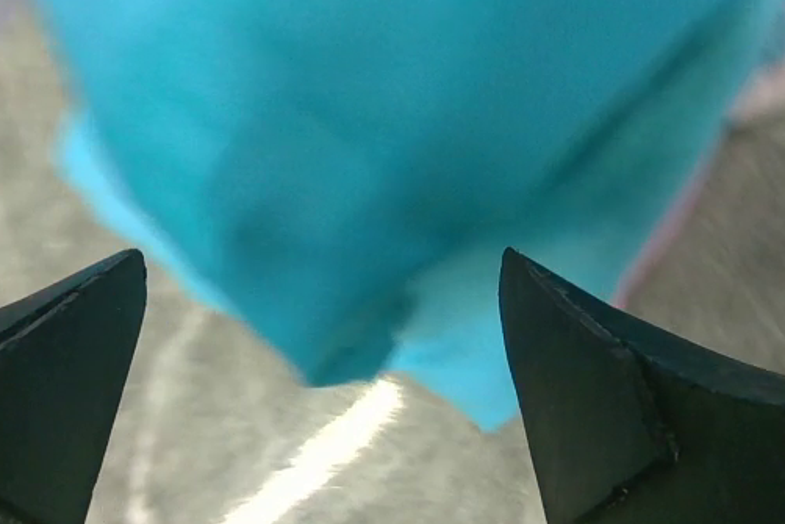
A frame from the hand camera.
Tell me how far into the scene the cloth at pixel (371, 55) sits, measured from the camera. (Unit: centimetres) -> 17.2 cm
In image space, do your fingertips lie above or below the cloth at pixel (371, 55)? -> below
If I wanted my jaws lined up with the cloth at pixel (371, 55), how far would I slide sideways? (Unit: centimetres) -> right 1.3 cm
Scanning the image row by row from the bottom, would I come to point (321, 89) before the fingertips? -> no
